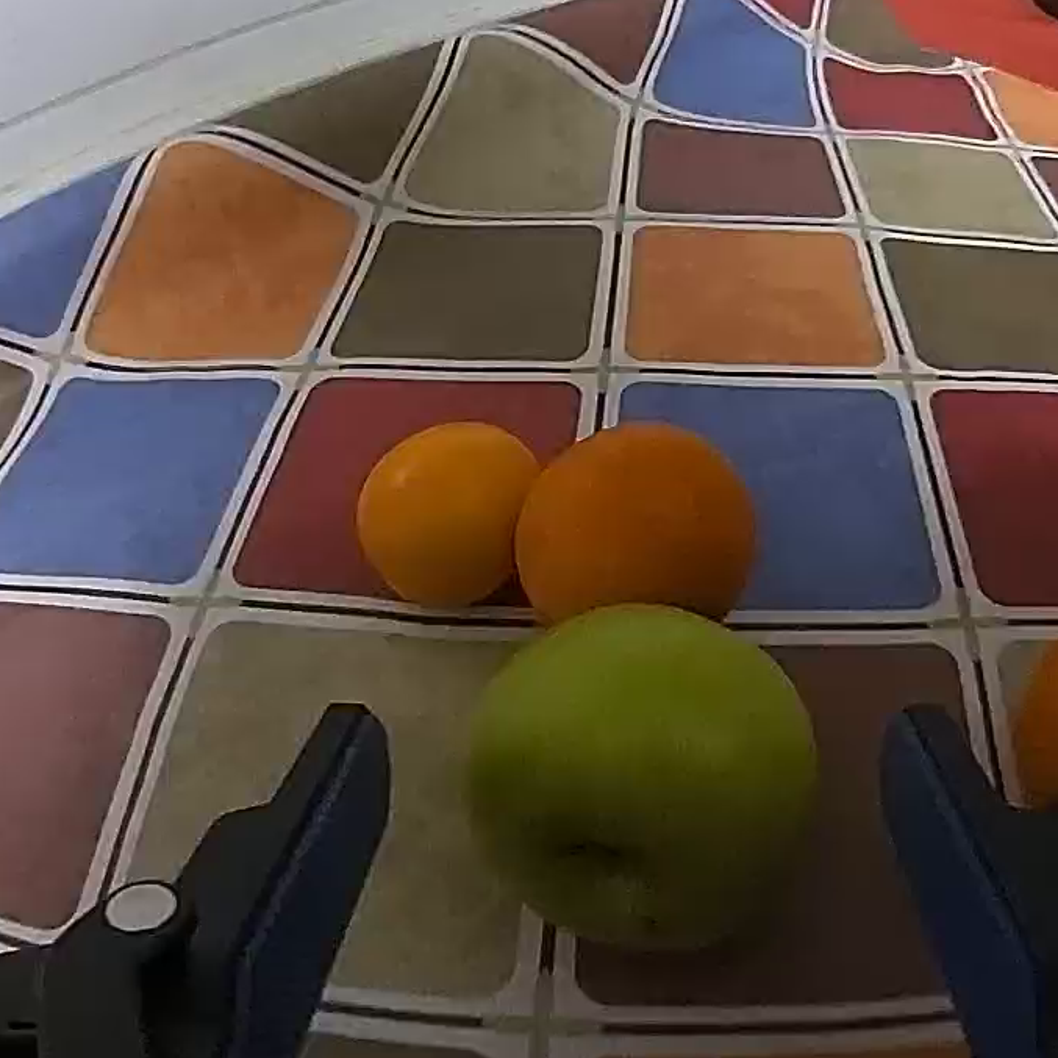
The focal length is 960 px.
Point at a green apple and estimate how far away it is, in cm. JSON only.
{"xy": [641, 791], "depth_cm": 11.2}
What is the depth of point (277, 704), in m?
0.164
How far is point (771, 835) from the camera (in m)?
0.117
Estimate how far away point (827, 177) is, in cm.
31.7
